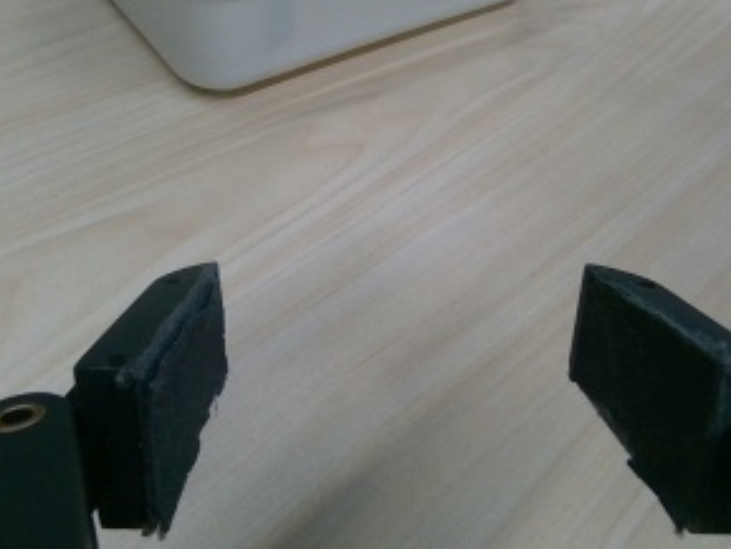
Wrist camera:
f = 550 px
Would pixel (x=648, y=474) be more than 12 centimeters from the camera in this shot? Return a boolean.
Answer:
False
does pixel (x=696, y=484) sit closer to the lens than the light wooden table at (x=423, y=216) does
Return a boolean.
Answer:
True
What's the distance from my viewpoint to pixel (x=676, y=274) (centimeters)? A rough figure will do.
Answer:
Close to 21 centimeters.
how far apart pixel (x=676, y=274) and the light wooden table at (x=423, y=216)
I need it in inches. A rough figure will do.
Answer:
Just about 4 inches.
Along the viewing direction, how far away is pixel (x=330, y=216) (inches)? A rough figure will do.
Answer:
About 8 inches from the camera.
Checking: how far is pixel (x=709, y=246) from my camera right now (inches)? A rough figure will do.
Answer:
It's roughly 9 inches from the lens.
